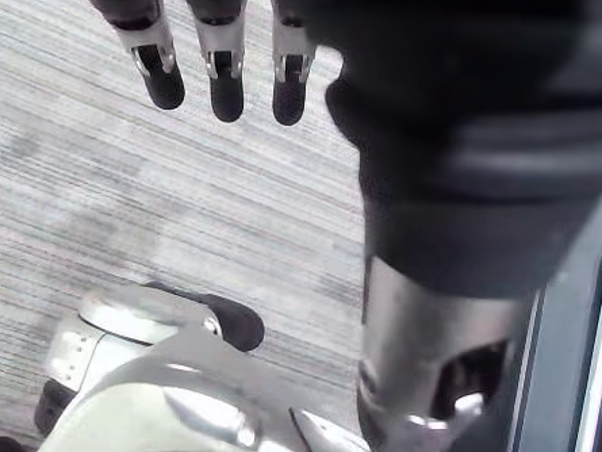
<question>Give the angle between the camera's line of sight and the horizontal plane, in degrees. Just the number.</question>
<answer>73</answer>
